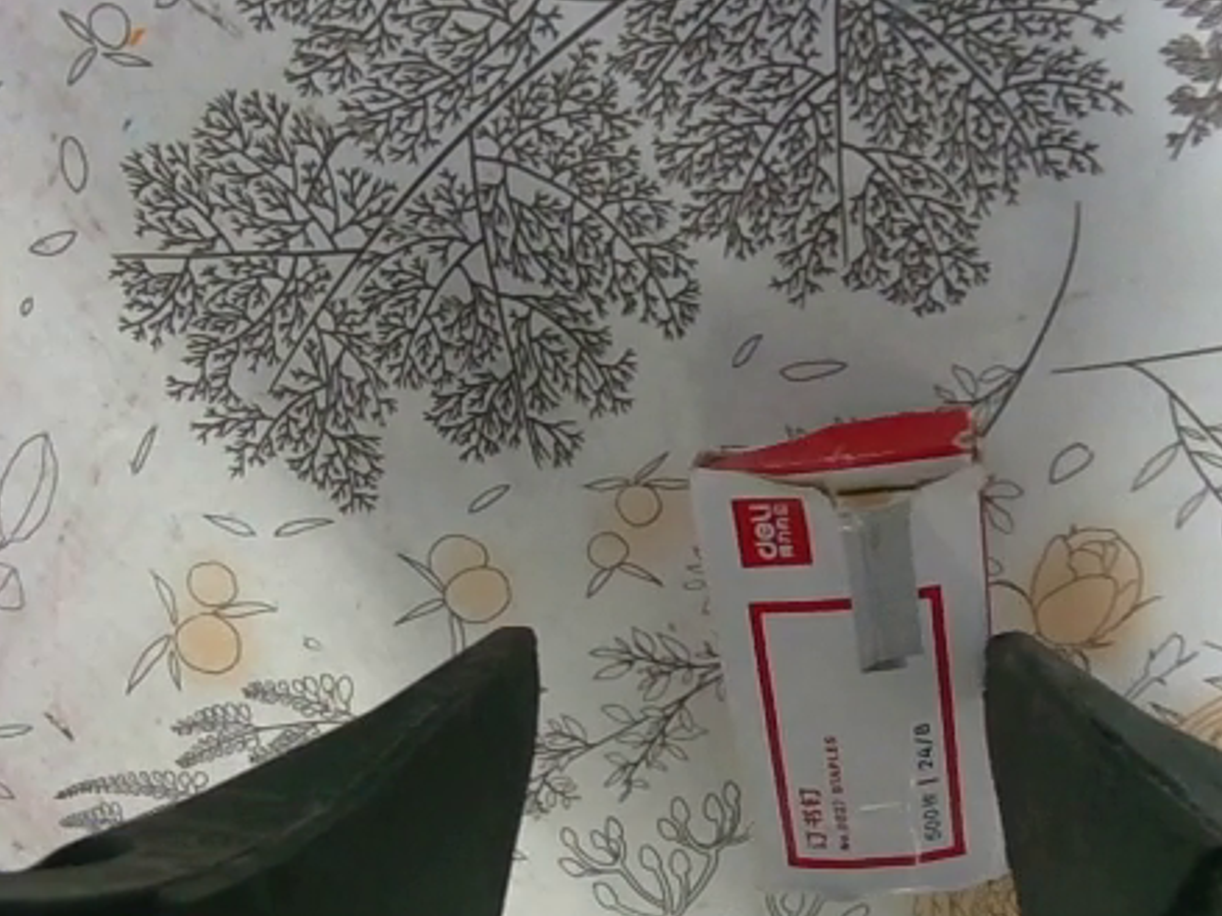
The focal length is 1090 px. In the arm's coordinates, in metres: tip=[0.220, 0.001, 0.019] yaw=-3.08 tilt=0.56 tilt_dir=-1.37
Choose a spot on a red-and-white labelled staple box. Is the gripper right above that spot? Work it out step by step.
Red-and-white labelled staple box: pixel (861, 761)
Spot straight below the gripper: (764, 636)
Offset right in the picture ≈ 0.014 m
Offset up in the picture ≈ -0.020 m
Picture right, in the arm's axes = (cos(yaw), sin(yaw)) = (cos(-3.08), sin(-3.08)) = (-0.998, -0.062)
Picture up, in the arm's axes = (-sin(yaw), cos(yaw)) = (0.062, -0.998)
Move = offset right × picture right + offset up × picture up = 0.014 × (-0.998, -0.062) + (-0.020) × (0.062, -0.998) = (-0.015, 0.019) m
Target = tip + move = (0.220, 0.001) + (-0.015, 0.019) = (0.205, 0.020) m
Distance to move = √((-0.015)² + 0.019²) = 0.024 m
Lined up (within 0.02 m)? 0.024 ≥ 0.02, so no
